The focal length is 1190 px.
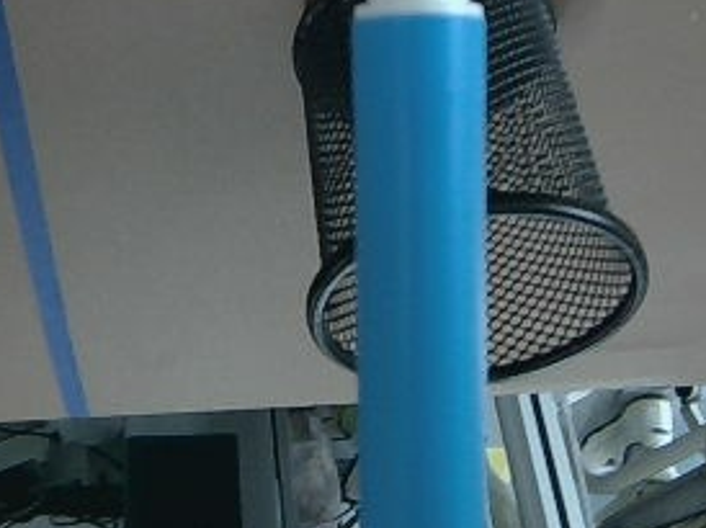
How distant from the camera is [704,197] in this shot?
45.8 centimetres

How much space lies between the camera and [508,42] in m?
0.332

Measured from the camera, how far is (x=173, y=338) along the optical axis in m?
0.501

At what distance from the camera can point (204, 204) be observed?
42.8 centimetres

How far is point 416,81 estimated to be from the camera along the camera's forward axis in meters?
0.116

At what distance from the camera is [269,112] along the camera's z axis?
389 mm

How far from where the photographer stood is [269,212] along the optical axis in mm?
435

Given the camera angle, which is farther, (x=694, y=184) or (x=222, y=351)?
(x=222, y=351)

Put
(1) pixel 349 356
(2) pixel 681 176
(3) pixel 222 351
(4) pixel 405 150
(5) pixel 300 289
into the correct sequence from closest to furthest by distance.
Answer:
1. (4) pixel 405 150
2. (1) pixel 349 356
3. (2) pixel 681 176
4. (5) pixel 300 289
5. (3) pixel 222 351

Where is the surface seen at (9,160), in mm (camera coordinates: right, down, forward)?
(-116, -35, 396)

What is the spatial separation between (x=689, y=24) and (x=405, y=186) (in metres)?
0.285

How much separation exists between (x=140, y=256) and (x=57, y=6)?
0.431 feet

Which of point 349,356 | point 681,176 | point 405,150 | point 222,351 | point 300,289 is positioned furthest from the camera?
point 222,351

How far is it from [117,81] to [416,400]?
26.9 centimetres

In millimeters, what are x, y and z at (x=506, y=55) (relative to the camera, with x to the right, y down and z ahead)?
(43, -58, 330)

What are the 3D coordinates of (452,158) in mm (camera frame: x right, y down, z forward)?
(10, -10, 118)

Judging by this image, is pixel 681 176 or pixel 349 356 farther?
pixel 681 176

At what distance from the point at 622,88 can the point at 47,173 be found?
197mm

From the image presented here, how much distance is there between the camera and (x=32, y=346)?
49.4 cm

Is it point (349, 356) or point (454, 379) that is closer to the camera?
point (454, 379)

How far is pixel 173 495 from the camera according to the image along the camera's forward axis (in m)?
1.597

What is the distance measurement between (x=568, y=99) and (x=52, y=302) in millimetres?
235

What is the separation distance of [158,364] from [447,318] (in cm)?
40.8
